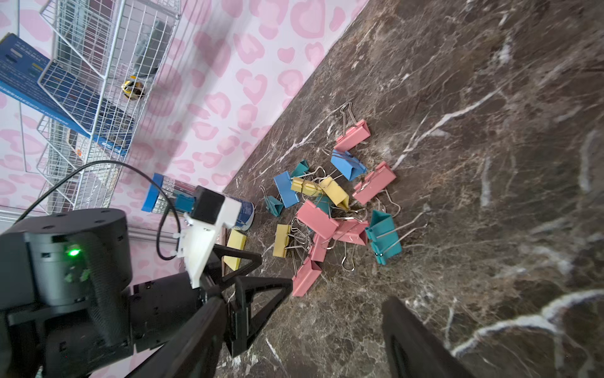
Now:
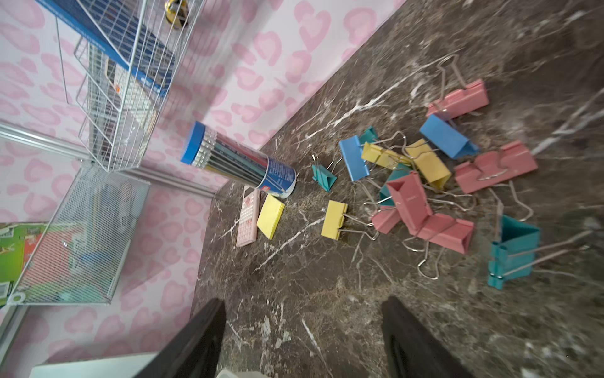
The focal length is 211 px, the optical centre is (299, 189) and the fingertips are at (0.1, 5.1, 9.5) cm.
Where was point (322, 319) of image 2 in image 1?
[281, 332]
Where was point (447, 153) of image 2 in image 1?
[346, 177]
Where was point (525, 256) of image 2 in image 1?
[390, 236]
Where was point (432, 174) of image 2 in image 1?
[337, 198]
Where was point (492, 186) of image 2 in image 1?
[377, 193]
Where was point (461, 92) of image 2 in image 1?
[354, 129]
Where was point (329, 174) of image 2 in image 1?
[277, 202]
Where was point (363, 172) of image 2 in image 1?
[294, 199]
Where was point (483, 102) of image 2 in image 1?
[366, 135]
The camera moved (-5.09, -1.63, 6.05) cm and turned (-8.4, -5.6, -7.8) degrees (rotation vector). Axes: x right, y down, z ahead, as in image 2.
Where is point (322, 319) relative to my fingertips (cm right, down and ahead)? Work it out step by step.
Match in image 1: (281, 332)
Lens distortion: small
Without the rotation = (281, 332) rotated by (8.4, 5.6, 7.8) degrees = (287, 288)
Parallax in x = 287 − 322 = -35 px
Pixels from centre = 287 − 299 = -12 px
Depth = (focal length × move right − pixels from centre × move ahead) / parallax = (211 × (-5.09) − (-12) × 6.05) / (-35) = (-1073.99 − (-72.6)) / (-35) = -1001.39 / (-35) = 28.6 cm
Right of the camera ≈ 3.1 cm
Down from the camera ≈ 16.4 cm
Offset = (right, down, depth) − fingertips = (3.1, 16.4, 28.6) − (0.1, 5.1, 9.5) = (3.0, 11.3, 19.1) cm
If I closed now, would that point be between the fingertips? no
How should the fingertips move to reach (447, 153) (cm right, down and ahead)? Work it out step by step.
Match in image 1: (346, 177)
Lens distortion: small
Without the rotation = (346, 177) rotated by (8.4, 5.6, 7.8) degrees = (373, 153)
Parallax in x = 373 − 447 = -74 px
Pixels from centre = 373 − 299 = 74 px
Depth = (focal length × move right − pixels from centre × move ahead) / parallax = (211 × (-5.09) − 74 × 6.05) / (-74) = (-1073.99 − 447.7) / (-74) = -1521.69 / (-74) = 20.6 cm
Right of the camera ≈ 14.5 cm
Down from the camera ≈ -3.2 cm
Offset = (right, down, depth) − fingertips = (14.5, -3.2, 20.6) − (0.1, 5.1, 9.5) = (14.4, -8.3, 11.1) cm
If I closed now, would that point be between the fingertips? no
